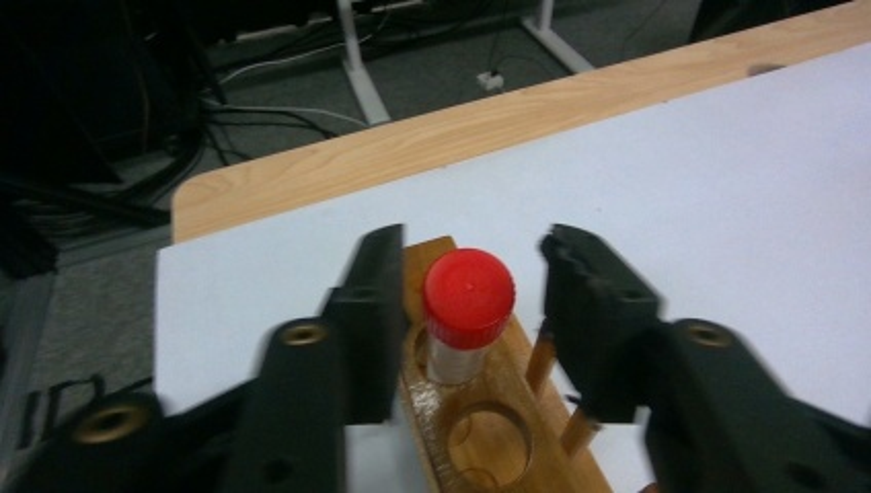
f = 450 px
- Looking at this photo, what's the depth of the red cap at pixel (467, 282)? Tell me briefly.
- From the lens, the red cap at pixel (467, 282) is about 0.088 meters away.
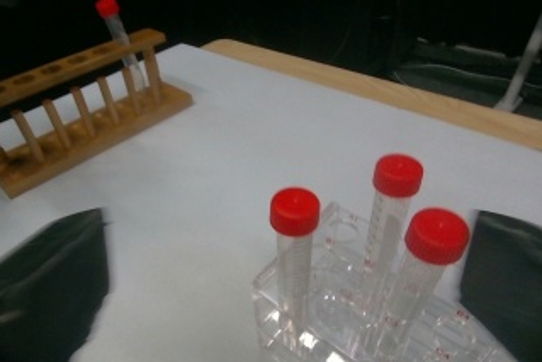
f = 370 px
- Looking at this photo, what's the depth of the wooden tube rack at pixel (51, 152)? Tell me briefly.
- From the lens, the wooden tube rack at pixel (51, 152) is about 0.397 meters away.
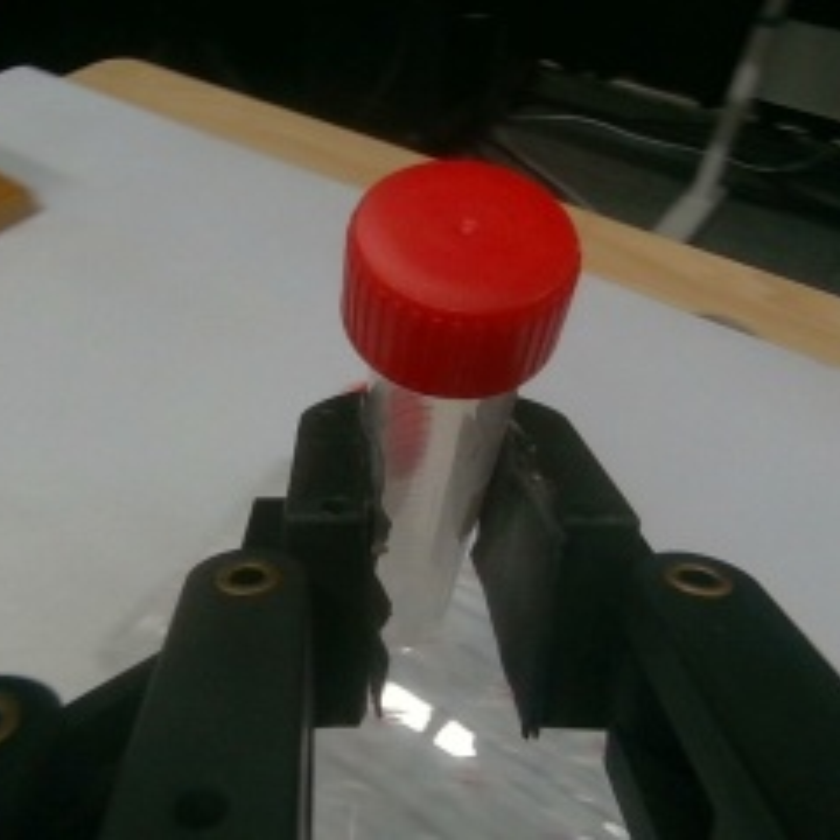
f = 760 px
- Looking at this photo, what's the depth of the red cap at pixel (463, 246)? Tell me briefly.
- From the lens, the red cap at pixel (463, 246) is about 0.053 meters away.
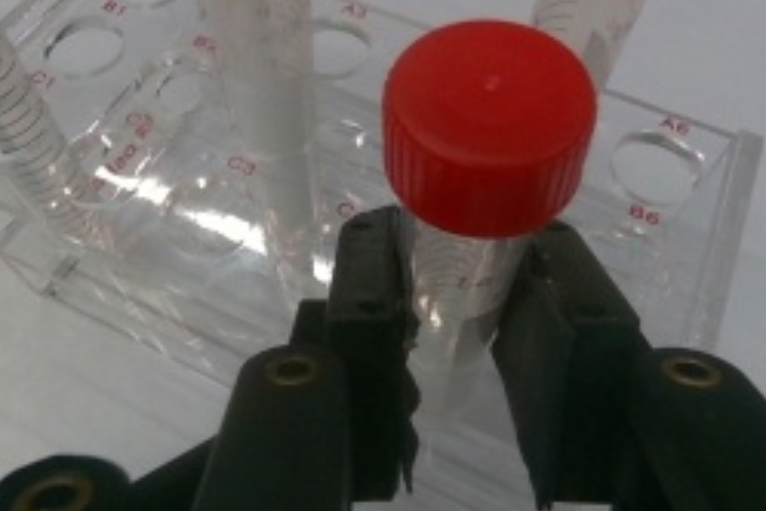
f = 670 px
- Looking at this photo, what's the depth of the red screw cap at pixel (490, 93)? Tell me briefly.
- From the lens, the red screw cap at pixel (490, 93) is about 0.051 meters away.
